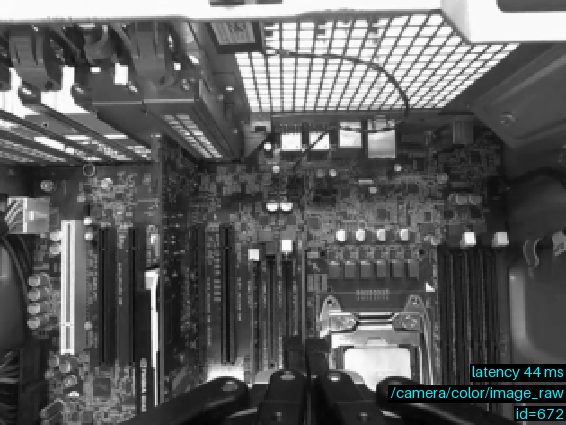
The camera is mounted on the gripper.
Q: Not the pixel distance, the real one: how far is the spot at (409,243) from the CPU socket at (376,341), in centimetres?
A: 6.8
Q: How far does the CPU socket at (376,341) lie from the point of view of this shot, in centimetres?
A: 22.6
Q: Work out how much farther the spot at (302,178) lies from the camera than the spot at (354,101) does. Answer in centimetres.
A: 4.7
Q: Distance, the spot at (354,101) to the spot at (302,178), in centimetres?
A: 6.5
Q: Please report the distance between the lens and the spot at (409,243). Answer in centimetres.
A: 23.5
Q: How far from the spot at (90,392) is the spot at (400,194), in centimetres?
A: 24.7
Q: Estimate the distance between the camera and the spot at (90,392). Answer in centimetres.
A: 23.3
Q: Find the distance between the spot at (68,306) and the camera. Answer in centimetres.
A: 22.1
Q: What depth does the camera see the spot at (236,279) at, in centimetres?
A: 23.4
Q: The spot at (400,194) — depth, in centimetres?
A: 23.7
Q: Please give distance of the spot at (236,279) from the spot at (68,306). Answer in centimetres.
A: 10.8
